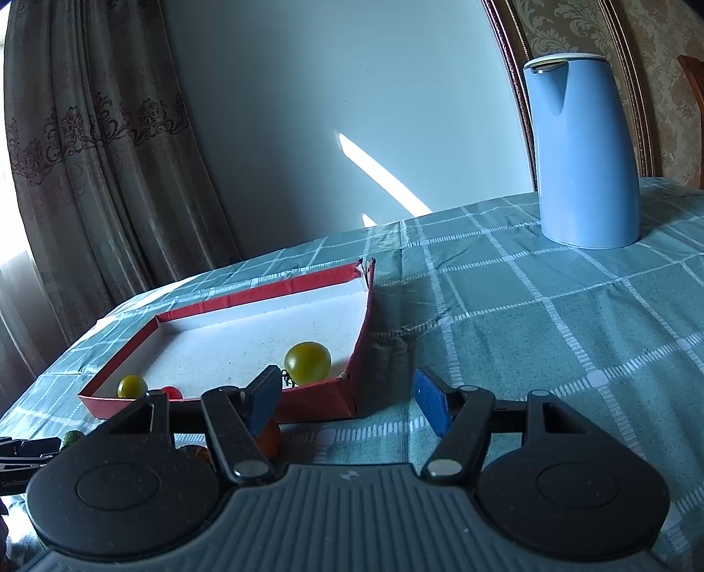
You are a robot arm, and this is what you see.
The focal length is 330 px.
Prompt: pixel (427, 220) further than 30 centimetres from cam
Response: Yes

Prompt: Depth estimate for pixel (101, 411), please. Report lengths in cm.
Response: 25.9 centimetres or so.

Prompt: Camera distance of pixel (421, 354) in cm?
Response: I'd estimate 24.4 centimetres.

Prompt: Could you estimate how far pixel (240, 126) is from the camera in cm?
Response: About 113.5 centimetres.

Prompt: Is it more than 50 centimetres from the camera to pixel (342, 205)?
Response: Yes

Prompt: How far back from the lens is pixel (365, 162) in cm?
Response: It's about 105.0 centimetres away.

